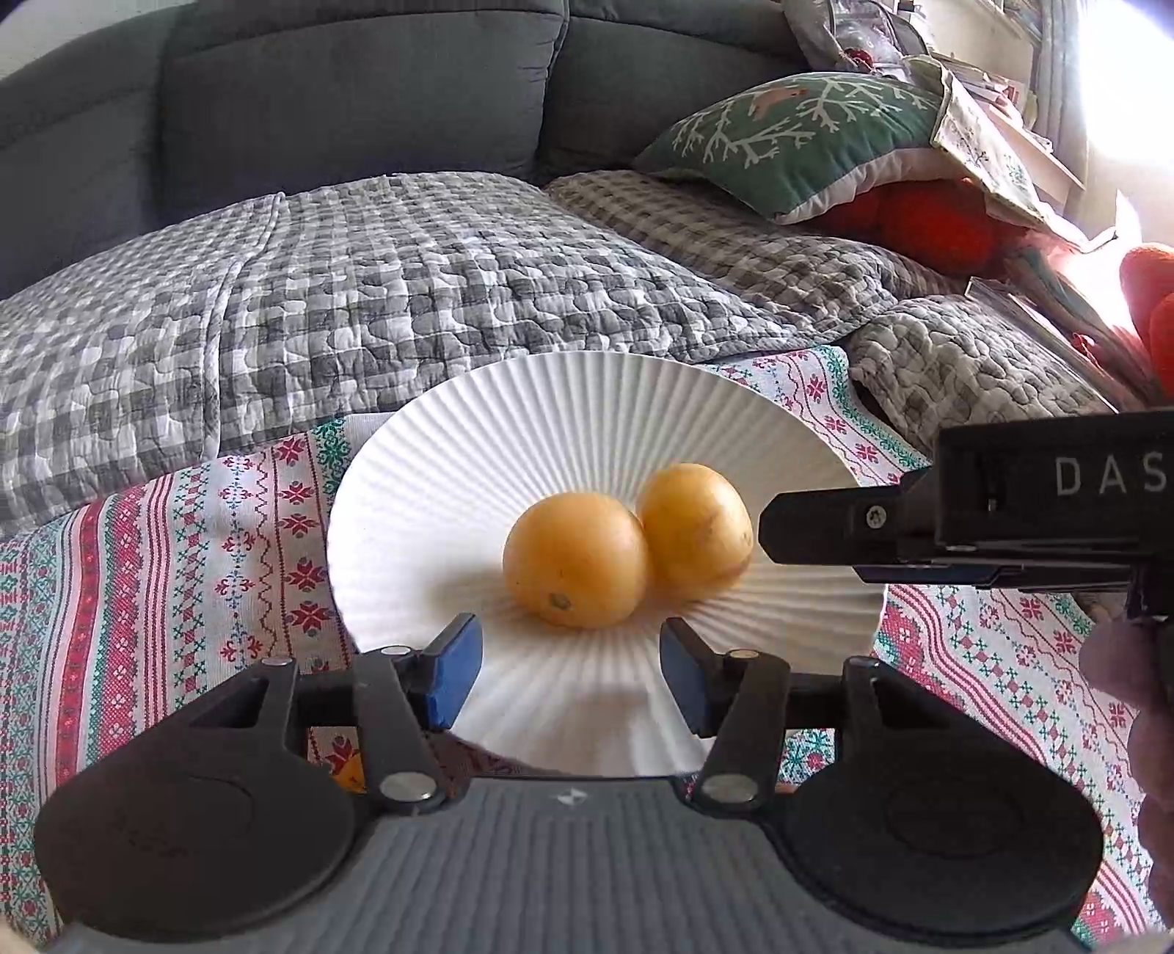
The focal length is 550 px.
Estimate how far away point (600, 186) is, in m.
0.640
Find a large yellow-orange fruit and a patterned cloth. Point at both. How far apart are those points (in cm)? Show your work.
Large yellow-orange fruit: at (577, 564), depth ≈ 16.6 cm
Patterned cloth: at (136, 601), depth ≈ 18.5 cm
Difference across the image ≈ 19.8 cm
Depth difference = 18.5 - 16.6 = 1.9 cm
Total distance = √(difference across the image² + depth difference²) = √(19.8² + 1.9²) = 19.9 cm
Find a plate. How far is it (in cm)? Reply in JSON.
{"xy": [430, 501], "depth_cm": 21.7}
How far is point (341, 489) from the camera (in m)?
0.195
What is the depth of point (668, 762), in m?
0.130
